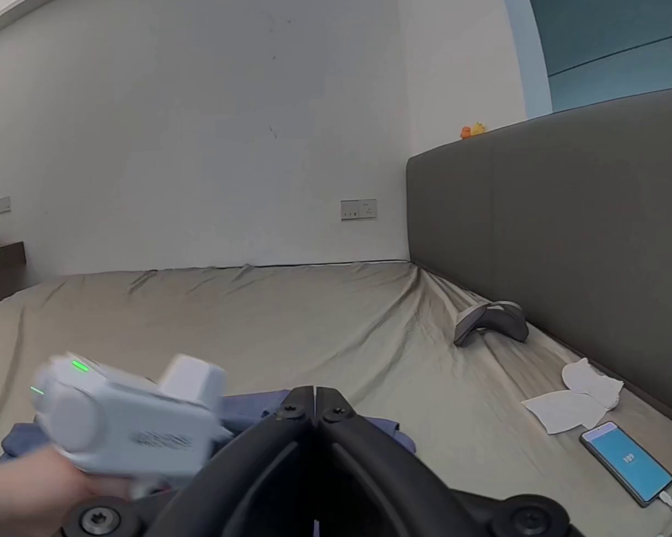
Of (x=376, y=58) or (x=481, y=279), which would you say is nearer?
(x=481, y=279)

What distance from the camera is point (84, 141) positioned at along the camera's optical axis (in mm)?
1200

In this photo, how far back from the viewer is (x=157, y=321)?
804mm

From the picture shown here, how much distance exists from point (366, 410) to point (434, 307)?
0.493 metres

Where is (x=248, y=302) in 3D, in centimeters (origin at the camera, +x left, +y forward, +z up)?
(28.2, 97.8, -11.0)

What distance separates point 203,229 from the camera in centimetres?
141.2

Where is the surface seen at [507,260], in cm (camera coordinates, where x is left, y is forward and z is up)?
(-45.2, 74.9, 1.9)

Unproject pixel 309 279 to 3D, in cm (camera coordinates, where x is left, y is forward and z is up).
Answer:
(10.5, 123.6, -4.4)

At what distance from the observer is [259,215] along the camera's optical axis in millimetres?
1439

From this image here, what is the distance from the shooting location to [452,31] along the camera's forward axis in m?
0.884

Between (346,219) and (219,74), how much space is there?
0.962m

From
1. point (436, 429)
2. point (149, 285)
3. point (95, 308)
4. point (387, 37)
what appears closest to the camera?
point (436, 429)

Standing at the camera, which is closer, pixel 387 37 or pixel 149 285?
pixel 149 285

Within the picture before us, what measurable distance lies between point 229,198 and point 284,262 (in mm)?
415

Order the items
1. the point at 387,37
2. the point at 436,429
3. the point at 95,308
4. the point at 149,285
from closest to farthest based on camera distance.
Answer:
the point at 436,429 → the point at 95,308 → the point at 149,285 → the point at 387,37

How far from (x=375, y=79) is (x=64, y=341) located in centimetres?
166.0

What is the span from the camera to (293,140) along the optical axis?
1385 millimetres

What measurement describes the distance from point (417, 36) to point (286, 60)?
63.8cm

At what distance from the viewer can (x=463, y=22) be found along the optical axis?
0.802 metres

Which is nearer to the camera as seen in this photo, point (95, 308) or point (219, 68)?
point (95, 308)

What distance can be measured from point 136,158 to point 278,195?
0.757 m

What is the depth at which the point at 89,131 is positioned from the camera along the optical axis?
1.195m

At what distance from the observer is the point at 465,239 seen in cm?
96.5
